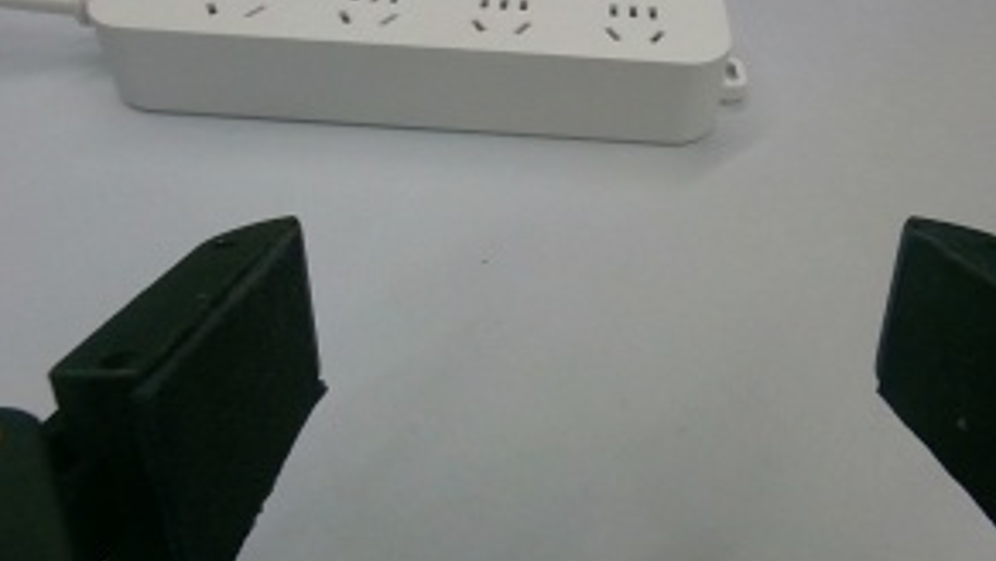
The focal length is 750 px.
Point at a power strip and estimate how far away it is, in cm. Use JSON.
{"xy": [258, 25], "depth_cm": 23.0}
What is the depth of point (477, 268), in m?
0.21
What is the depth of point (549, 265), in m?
0.21
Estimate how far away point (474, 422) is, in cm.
17.8
